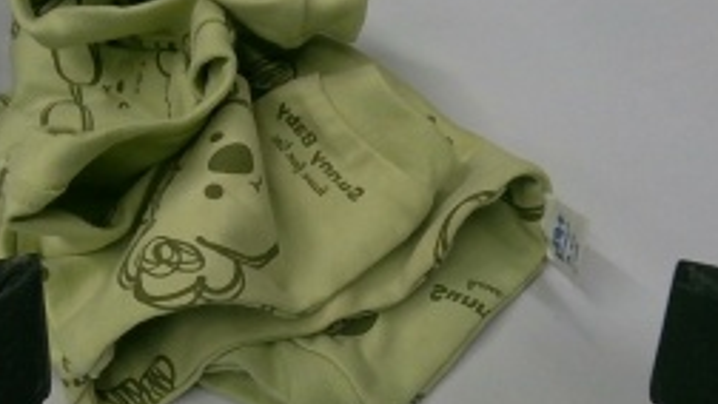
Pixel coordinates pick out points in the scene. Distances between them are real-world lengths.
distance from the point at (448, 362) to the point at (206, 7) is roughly 143 millimetres
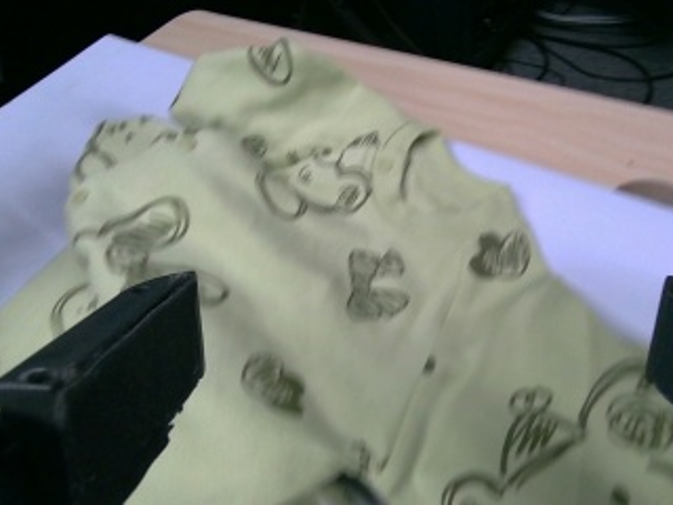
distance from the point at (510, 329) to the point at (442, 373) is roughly 35 millimetres
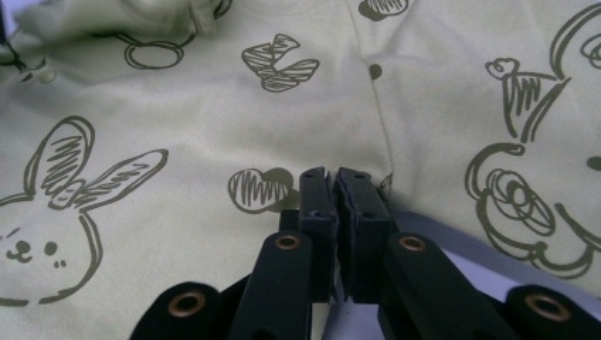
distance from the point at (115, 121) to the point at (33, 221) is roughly 56 millimetres
